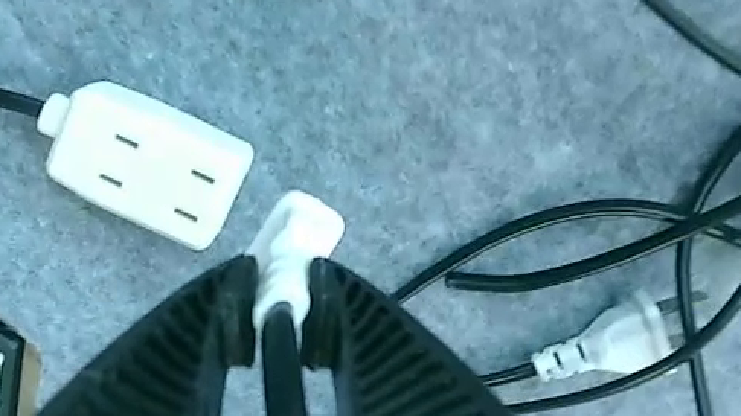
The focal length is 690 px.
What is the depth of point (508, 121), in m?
0.192
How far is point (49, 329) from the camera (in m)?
0.213
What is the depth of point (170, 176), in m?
0.180
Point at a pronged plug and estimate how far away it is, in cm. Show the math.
Pixel: (618, 329)
Edge pixels: (560, 378), (678, 308)
Size in the image = √((678 − 560)² + (378 − 308)²) = 137 px
Physical size ≈ 4.0 cm
Distance = focal length × physical size ÷ size in the image = 690 × 4.0 ÷ 137 = 20.1 cm
